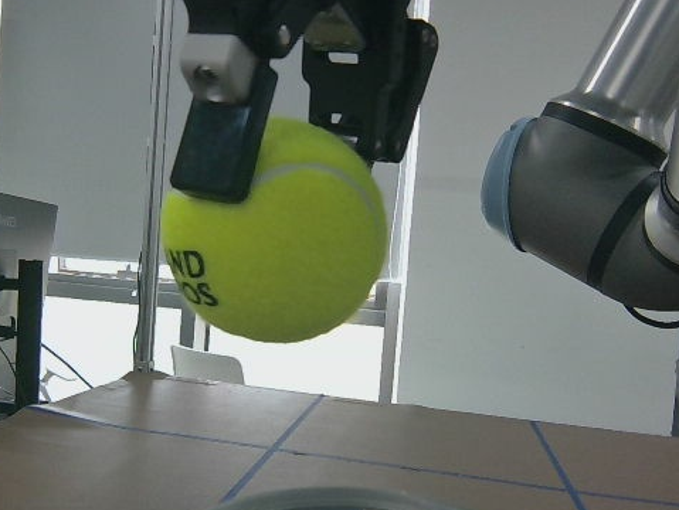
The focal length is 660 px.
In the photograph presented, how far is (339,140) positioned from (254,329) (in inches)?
2.39

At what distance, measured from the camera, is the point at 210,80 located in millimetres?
172

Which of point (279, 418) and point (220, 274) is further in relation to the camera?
point (279, 418)

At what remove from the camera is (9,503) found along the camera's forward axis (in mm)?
637

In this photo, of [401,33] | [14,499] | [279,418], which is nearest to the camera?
[401,33]

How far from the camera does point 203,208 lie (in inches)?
7.07

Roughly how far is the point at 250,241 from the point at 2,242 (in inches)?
43.85

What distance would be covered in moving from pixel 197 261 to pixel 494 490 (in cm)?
74.6

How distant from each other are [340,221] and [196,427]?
2.868ft

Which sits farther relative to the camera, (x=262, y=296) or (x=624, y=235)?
(x=624, y=235)

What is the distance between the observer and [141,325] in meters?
1.362

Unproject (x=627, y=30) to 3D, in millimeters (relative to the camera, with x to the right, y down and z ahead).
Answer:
(194, -151, 464)

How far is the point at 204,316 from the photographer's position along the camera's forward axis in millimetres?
193

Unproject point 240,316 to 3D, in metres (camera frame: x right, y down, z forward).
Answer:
(-0.029, 0.018, 0.188)

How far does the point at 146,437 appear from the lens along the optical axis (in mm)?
910

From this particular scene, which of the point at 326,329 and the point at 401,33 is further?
the point at 401,33

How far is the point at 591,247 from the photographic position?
1.452 feet

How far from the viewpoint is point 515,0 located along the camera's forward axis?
2521 millimetres

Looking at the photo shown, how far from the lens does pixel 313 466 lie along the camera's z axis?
850 mm

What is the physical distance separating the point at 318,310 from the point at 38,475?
67.5cm

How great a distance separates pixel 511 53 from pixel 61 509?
7.627ft

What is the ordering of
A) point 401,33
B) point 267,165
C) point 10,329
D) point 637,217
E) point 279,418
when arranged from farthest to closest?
1. point 10,329
2. point 279,418
3. point 637,217
4. point 401,33
5. point 267,165

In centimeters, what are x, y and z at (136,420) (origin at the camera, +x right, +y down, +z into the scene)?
(-31.2, 25.4, 98.7)
